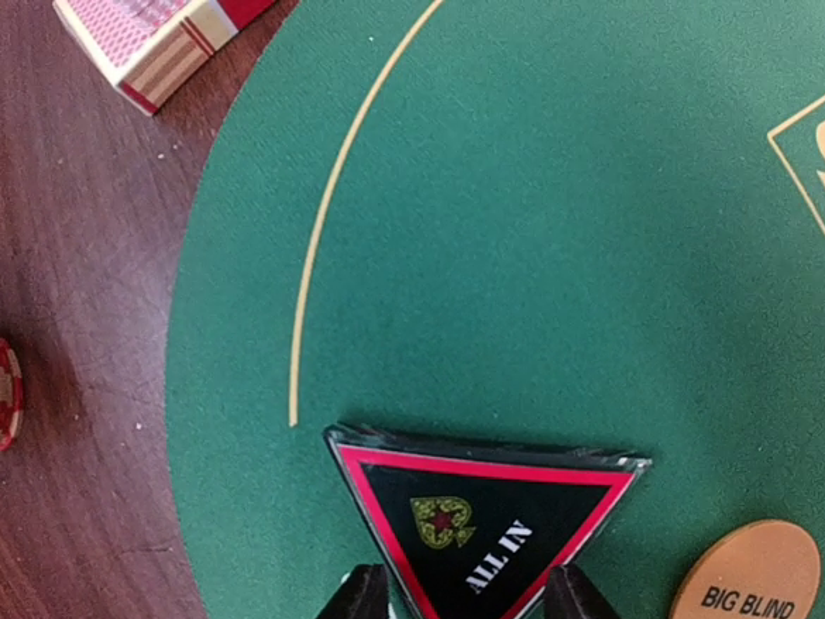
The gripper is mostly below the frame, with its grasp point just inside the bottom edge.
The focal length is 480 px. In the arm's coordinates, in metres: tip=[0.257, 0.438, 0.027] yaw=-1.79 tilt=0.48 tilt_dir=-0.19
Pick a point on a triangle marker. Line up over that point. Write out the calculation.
Triangle marker: at (471, 521)
Going straight down, the gripper lands at: (465, 591)
Error right in the picture ≈ 0.001 m
Error up in the picture ≈ 0.018 m
Picture right, in the arm's axes = (cos(yaw), sin(yaw)) = (cos(-1.79), sin(-1.79)) = (-0.217, -0.976)
Picture up, in the arm's axes = (-sin(yaw), cos(yaw)) = (0.976, -0.217)
Move = error right × picture right + error up × picture up = 0.001 × (-0.217, -0.976) + 0.018 × (0.976, -0.217) = (0.017, -0.005) m
Goal = tip + move = (0.257, 0.438) + (0.017, -0.005) = (0.274, 0.433) m
Distance to move = √(0.017² + (-0.005)²) = 0.018 m
Lined up before the move (within 0.02 m)? 0.018 < 0.02, so yes
